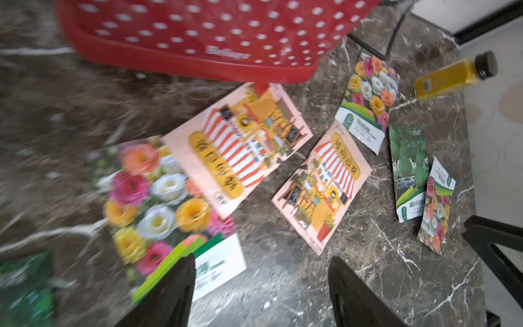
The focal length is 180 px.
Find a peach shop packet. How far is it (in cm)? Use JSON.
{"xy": [229, 147], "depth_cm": 23.2}
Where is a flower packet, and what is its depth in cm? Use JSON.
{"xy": [431, 235], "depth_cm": 37.8}
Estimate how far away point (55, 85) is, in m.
0.173
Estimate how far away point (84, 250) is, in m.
0.172
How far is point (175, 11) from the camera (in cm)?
13.5
